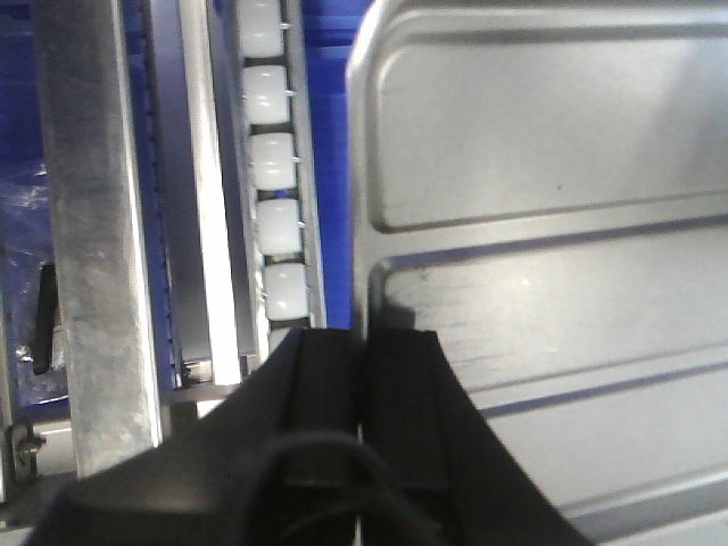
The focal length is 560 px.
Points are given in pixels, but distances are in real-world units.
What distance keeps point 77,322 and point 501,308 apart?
0.631ft

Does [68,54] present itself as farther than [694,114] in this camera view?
Yes

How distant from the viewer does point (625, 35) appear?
0.129 meters

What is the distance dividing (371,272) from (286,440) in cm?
5.3

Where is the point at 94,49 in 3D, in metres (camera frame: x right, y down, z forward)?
(-0.115, -0.090, 0.258)

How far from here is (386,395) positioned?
8.7cm

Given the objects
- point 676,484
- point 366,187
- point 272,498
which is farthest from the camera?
point 676,484

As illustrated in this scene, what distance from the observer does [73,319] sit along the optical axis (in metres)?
0.249

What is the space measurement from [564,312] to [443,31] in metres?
0.074

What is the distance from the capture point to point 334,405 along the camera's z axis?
0.088m

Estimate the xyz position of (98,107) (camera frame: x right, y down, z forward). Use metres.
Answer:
(-0.114, -0.064, 0.258)

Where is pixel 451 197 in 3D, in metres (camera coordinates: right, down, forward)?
(0.022, -0.011, 0.125)

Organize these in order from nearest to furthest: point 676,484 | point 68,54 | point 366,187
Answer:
point 366,187 → point 676,484 → point 68,54

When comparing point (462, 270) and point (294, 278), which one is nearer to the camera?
point (462, 270)

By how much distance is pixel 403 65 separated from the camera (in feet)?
0.378

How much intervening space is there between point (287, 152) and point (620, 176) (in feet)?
0.607

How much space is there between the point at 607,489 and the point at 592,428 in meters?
0.020

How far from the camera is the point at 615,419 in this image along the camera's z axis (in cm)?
15.1

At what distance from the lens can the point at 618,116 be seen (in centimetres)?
13.2

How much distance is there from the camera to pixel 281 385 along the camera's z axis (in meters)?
0.089

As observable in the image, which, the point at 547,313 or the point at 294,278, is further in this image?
the point at 294,278

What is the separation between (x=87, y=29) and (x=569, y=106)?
22.3 cm

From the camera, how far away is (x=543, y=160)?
0.130 meters
